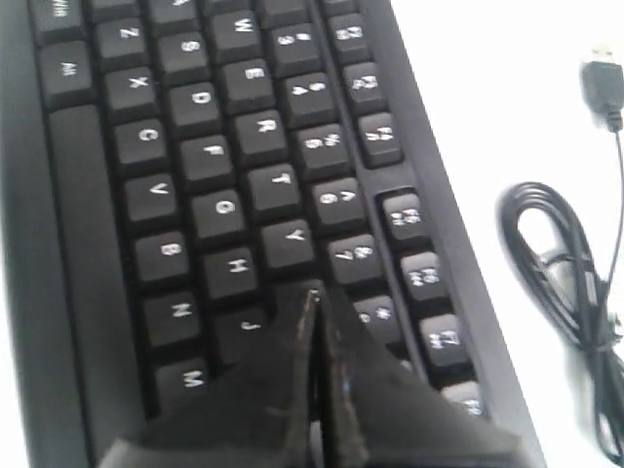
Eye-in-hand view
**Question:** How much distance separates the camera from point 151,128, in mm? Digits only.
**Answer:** 155

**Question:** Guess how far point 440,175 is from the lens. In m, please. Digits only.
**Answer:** 0.157

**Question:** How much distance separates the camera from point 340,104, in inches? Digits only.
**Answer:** 6.4

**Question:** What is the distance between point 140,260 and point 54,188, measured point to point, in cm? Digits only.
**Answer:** 3.8

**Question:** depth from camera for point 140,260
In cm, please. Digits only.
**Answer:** 14.5

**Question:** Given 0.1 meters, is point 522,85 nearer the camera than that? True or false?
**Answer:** false

